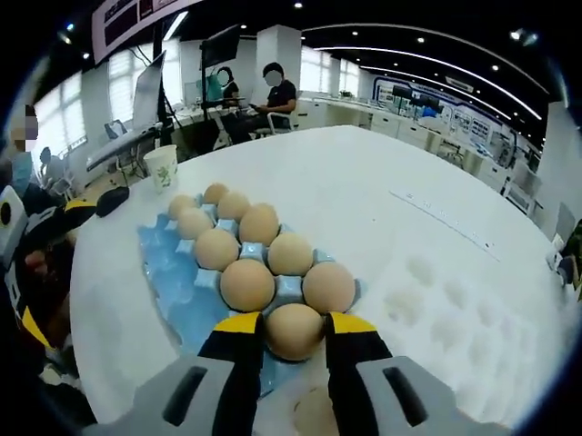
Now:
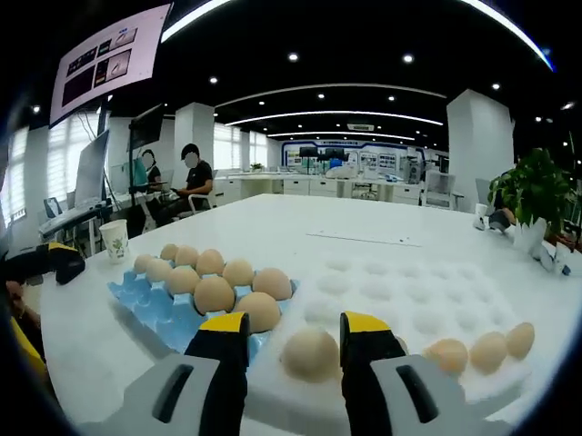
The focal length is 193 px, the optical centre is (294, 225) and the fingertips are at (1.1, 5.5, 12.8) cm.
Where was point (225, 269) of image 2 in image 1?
[273, 243]
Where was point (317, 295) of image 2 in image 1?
[383, 317]
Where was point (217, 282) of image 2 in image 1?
[252, 271]
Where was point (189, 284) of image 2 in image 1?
[221, 258]
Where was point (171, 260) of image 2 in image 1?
[214, 205]
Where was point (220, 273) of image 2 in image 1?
[267, 246]
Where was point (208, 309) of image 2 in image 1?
[233, 304]
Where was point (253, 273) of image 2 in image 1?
[310, 262]
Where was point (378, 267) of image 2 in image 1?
[459, 289]
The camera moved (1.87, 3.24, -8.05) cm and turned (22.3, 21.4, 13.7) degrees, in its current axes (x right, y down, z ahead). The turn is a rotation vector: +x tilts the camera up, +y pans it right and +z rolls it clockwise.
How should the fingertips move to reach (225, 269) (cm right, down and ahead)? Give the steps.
Same point in image 1: (273, 243)
Lens distortion: small
Corrected for the turn = (273, 243) rotated by (-22.3, -21.4, -13.7) degrees = (201, 351)
Parallax in y = 351 - 269 = 82 px
Pixels from centre = 351 - 225 = 126 px
Depth = (focal length * move down - pixels from centre * move ahead) / parallax = (193 * 3.24 - 126 * (-8.05)) / 82 = (625.32 - (-1014.3)) / 82 = 1639.62 / 82 = 20.0 cm
Right of the camera ≈ -7.6 cm
Down from the camera ≈ 4.9 cm
Offset = (right, down, depth) - fingertips = (-7.6, 4.9, 20.0) - (1.1, 5.5, 12.8) = (-8.7, -0.6, 7.2) cm
Between the fingers? no
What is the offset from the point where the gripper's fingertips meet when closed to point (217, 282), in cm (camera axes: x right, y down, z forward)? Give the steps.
Same point in image 1: (252, 271)
Lens distortion: small
Corrected for the turn = (252, 271) rotated by (-22.3, -21.4, -13.7) degrees = (174, 408)
Parallax in y = 408 - 282 = 126 px
Pixels from centre = 408 - 225 = 183 px
Depth = (focal length * move down - pixels from centre * move ahead) / parallax = (193 * 3.24 - 183 * (-8.05)) / 126 = (625.32 - (-1473.15)) / 126 = 2098.47 / 126 = 16.7 cm
Right of the camera ≈ -7.3 cm
Down from the camera ≈ 5.4 cm
Offset = (right, down, depth) - fingertips = (-7.3, 5.4, 16.7) - (1.1, 5.5, 12.8) = (-8.4, -0.1, 3.9) cm
Between the fingers? no
